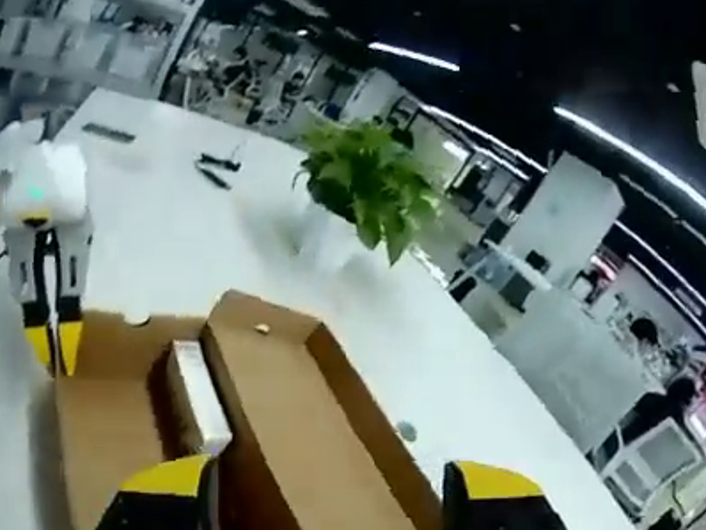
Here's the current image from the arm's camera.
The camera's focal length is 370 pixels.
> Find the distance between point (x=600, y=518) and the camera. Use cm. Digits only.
55.7
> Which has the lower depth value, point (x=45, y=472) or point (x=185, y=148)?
point (x=45, y=472)
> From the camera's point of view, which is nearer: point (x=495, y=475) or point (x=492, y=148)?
point (x=495, y=475)
